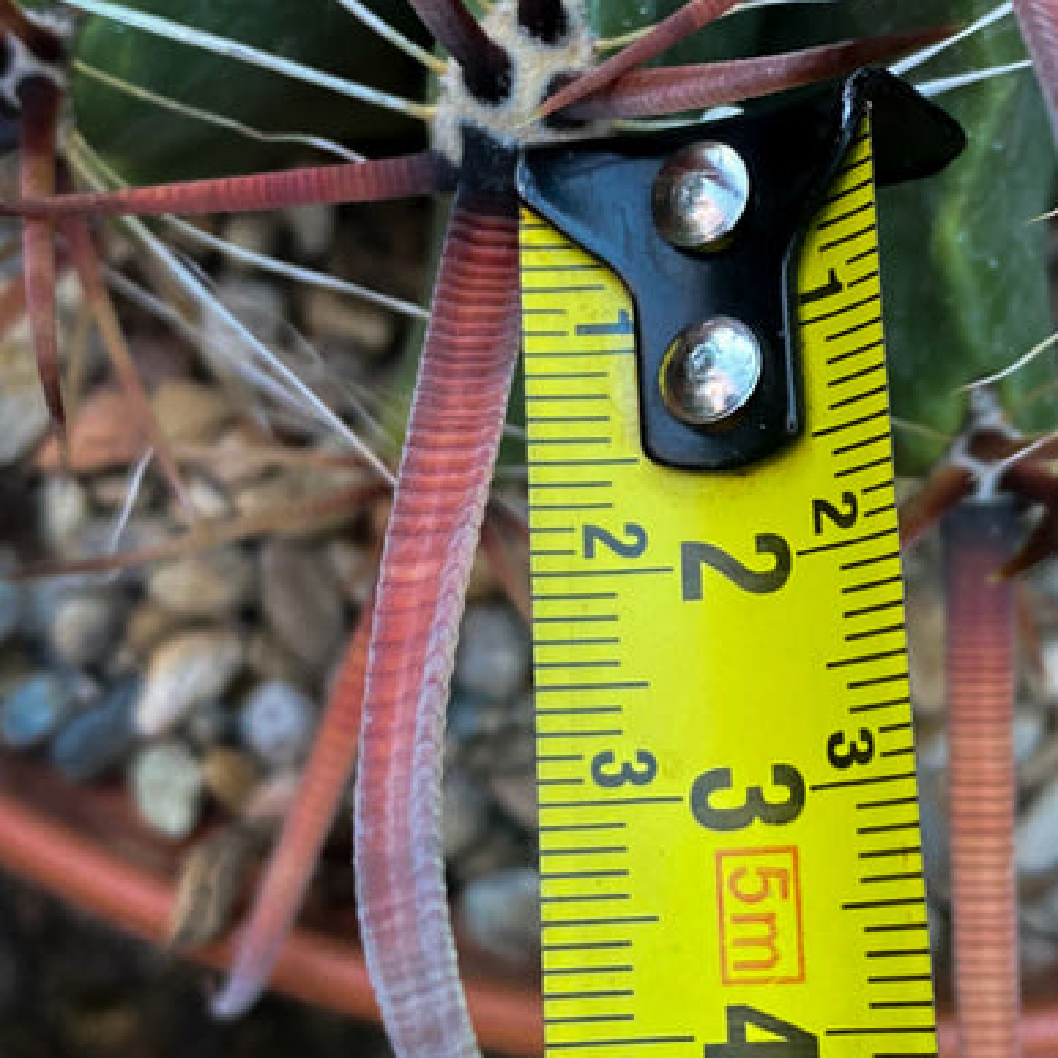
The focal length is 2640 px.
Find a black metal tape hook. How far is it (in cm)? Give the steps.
Pixel: (725, 250)
Opposite edges: (643, 446), (873, 69)
Apparent size = √((873 − 643)² + (446 − 69)²) = 442 px
True size ≈ 1.9 cm
Distance from the camera = focal length × true size / apparent size = 2640 × 1.9 / 442 = 11.3 cm
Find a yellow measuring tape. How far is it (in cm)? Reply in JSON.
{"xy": [731, 909], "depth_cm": 11.3}
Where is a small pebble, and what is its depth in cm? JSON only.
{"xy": [302, 602], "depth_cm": 16.8}
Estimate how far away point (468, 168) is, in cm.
11.2
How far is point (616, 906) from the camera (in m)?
0.113
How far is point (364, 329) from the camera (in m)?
0.171
